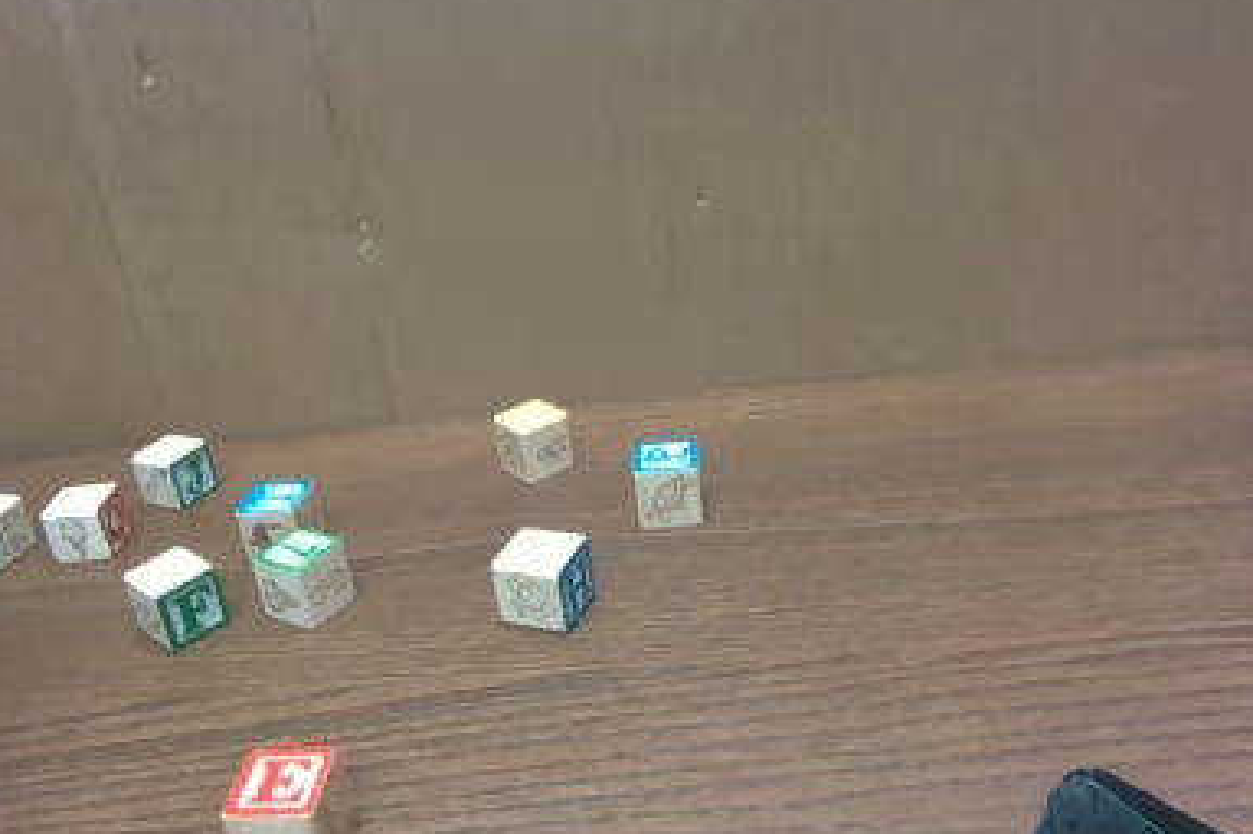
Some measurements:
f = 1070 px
Q: Which side of the photo, top or bottom, should a crop start from so that the top cube located at x=534, y=449 disappears before the green-faced cube located at x=171, y=583?
Options: bottom | top
A: top
Q: When the top cube located at x=534, y=449 is spotted before the pale wooden cube located at x=289, y=822 during a straight side-to-side glance across the photo, toward which side, right or left, is the glance moving?
Options: left | right
A: left
Q: Which has fewer pixel columns between it and the image's left edge: the top cube located at x=534, y=449 or the green-faced cube located at x=171, y=583?
Options: the green-faced cube | the top cube
A: the green-faced cube
Q: A robot must accept the correct claim about distance to the camera. Which does it accept: the top cube located at x=534, y=449 is nearer or the pale wooden cube located at x=289, y=822 is nearer?
Options: the top cube is nearer | the pale wooden cube is nearer
A: the pale wooden cube is nearer
Q: Which way should the camera pan to push the green-faced cube located at x=171, y=583 further from the centre of the view, right or left?
Options: left | right
A: right
